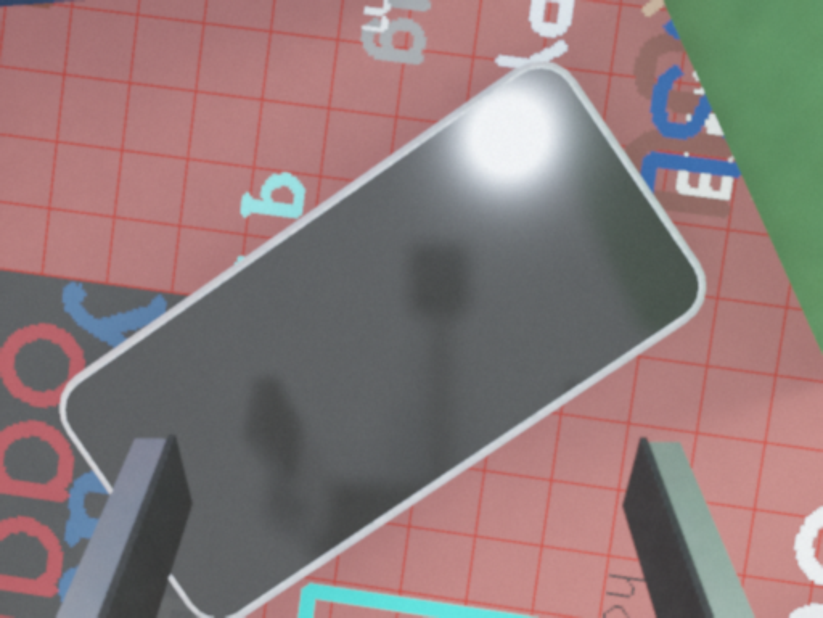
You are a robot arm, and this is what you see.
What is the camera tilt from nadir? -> 3°
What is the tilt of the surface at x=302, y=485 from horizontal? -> 0°
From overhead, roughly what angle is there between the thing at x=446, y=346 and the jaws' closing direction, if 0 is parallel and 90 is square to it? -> 35°
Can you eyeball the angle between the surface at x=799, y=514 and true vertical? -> 90°
